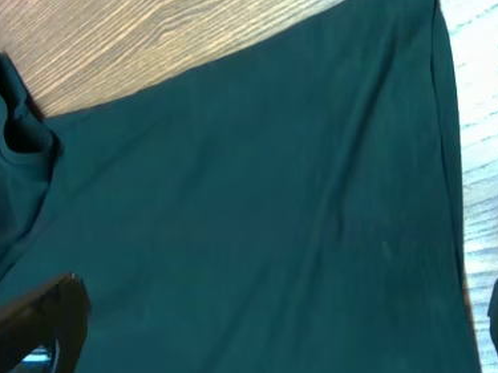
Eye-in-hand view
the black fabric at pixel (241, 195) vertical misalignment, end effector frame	Down by 9 cm.
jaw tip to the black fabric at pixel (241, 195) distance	21 cm.
